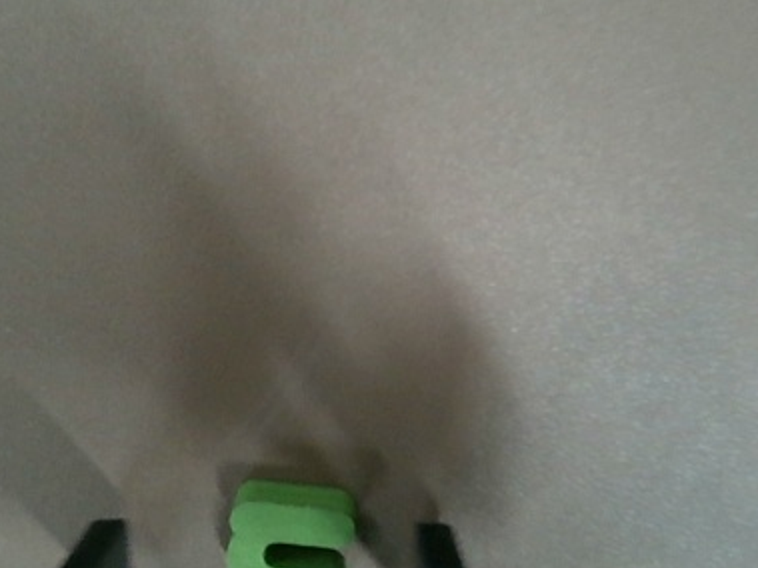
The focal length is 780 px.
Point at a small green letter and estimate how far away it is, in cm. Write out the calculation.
Pixel: (291, 539)
Edges: (229, 537), (344, 551)
Apparent size = sqrt((344 - 229)^2 + (551 - 537)^2) = 116 px
True size ≈ 2.4 cm
Distance from the camera = focal length * true size / apparent size = 780 * 2.4 / 116 = 16.1 cm
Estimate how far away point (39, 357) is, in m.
0.146
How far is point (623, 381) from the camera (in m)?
0.144
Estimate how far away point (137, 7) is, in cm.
12.8
